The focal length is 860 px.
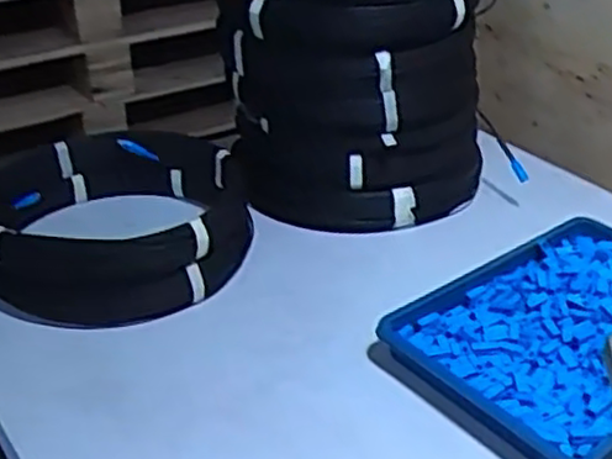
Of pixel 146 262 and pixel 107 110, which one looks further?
pixel 107 110

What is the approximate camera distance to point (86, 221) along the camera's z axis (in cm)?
101.7

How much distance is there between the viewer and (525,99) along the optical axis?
50.89 inches

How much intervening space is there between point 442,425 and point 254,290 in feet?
0.80

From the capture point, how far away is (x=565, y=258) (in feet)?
2.88

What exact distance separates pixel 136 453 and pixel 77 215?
383 mm

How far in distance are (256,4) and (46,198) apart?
1.149 feet

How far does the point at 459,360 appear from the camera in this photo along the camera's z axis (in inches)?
30.21

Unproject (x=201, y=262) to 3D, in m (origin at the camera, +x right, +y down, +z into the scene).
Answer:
(-0.100, 0.032, 0.838)

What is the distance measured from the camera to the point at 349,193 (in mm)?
962

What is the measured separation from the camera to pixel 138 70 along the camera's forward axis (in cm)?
163.7

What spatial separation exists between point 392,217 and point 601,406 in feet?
1.12

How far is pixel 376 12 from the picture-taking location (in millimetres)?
839

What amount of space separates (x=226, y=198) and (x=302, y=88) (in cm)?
16.3

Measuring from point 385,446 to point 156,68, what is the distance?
1106 mm

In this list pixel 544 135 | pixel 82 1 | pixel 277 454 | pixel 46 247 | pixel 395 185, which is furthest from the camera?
pixel 82 1

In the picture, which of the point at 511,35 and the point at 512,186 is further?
the point at 511,35

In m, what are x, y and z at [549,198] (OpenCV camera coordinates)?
(0.301, -0.039, 1.055)

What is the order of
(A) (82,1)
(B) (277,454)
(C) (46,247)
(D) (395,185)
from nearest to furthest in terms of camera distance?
(B) (277,454) < (C) (46,247) < (D) (395,185) < (A) (82,1)

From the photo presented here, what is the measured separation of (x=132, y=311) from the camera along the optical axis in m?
0.82

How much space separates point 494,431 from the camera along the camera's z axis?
697mm

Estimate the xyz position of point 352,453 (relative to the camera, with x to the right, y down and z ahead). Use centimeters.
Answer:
(3.7, 18.1, 69.6)

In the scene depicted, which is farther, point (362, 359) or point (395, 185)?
point (395, 185)
